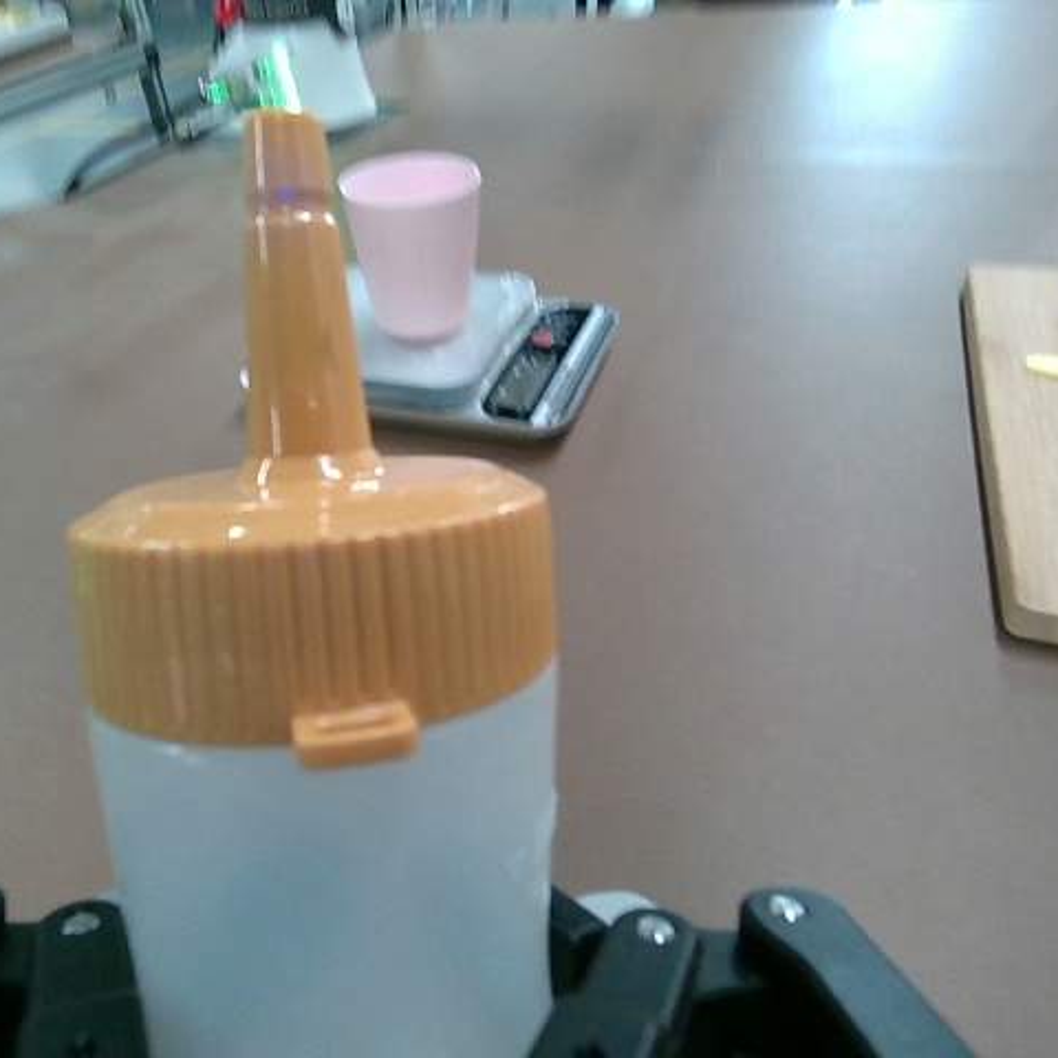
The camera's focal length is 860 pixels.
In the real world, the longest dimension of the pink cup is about 10 cm.
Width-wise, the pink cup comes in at 7 cm.
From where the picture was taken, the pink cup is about 43 cm away.
